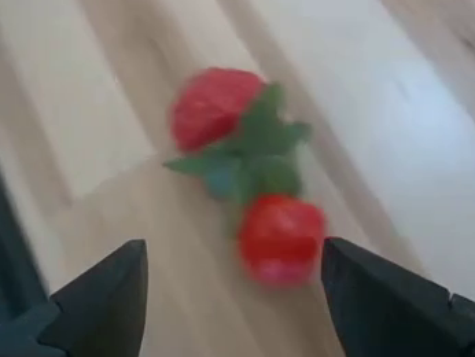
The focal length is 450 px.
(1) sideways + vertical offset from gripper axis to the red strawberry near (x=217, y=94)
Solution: left: 0.004 meters; up: 0.036 meters
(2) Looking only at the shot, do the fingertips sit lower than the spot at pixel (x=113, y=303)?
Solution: no
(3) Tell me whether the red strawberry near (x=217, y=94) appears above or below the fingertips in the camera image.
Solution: above
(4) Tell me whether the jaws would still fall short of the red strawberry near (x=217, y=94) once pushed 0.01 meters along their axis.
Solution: yes
